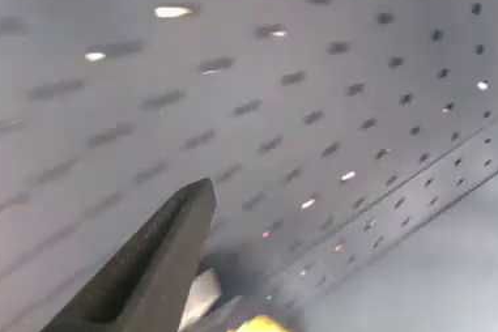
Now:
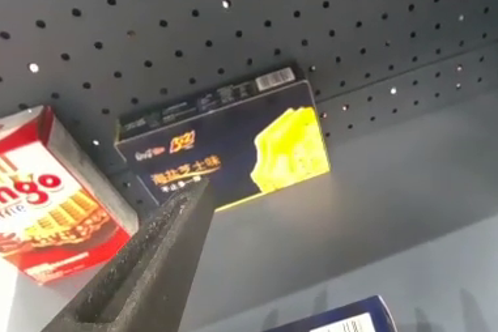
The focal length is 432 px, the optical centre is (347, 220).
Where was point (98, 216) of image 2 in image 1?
out of view
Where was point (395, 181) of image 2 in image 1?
out of view
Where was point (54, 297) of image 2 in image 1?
out of view
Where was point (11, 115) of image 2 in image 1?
out of view
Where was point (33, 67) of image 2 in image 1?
out of view
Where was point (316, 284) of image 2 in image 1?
out of view
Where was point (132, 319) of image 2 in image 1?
on the gripper
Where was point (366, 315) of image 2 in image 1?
out of view
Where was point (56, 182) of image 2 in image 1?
out of view
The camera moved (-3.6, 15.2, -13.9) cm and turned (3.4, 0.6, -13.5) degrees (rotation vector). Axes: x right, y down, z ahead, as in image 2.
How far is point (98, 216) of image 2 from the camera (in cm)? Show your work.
Same point in image 1: out of view, so can't triangulate
Estimated depth ≈ 35.5 cm
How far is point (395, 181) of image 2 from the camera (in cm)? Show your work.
Same point in image 1: out of view, so can't triangulate
Estimated depth ≈ 40.7 cm
